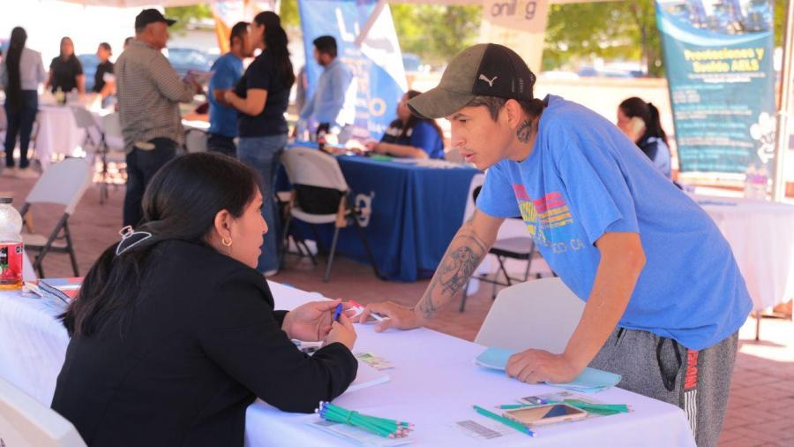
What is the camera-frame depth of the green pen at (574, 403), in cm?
174.4
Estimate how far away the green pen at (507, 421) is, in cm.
165.7
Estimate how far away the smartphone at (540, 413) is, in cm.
168.1
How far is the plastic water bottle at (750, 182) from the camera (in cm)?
635.9
